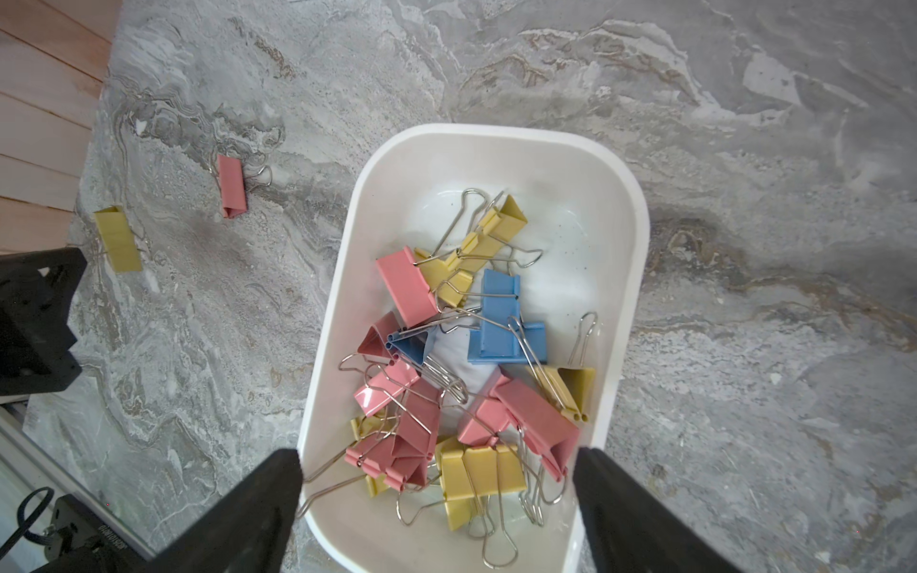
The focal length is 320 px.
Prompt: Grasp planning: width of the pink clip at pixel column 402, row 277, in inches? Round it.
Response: around 1 in

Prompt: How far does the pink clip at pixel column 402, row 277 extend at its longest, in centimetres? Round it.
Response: around 5 cm

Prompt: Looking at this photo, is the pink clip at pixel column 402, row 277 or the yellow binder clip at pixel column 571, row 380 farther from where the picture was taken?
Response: the pink clip

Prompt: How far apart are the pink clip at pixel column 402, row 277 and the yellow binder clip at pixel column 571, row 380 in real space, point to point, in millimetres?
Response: around 121 mm

